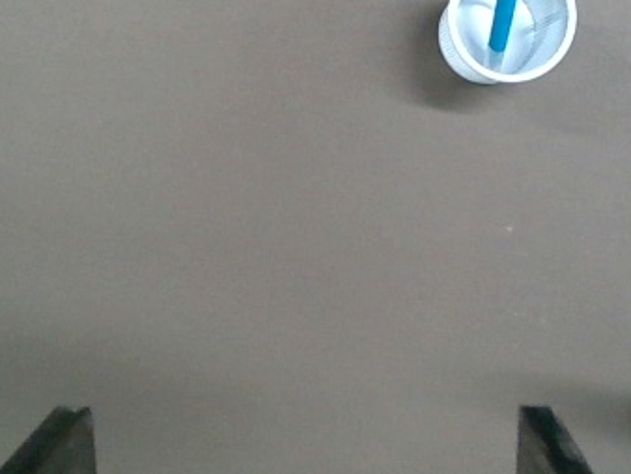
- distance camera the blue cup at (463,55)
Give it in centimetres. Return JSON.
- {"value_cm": 49.9}
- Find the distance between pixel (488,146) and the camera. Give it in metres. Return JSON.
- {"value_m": 0.602}
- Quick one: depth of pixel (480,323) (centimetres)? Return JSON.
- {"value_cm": 62.6}
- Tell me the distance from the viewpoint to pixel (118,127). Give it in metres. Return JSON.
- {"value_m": 0.613}
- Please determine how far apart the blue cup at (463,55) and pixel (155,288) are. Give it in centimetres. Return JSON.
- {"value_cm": 32.6}
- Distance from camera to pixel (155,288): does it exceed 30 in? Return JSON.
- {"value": false}
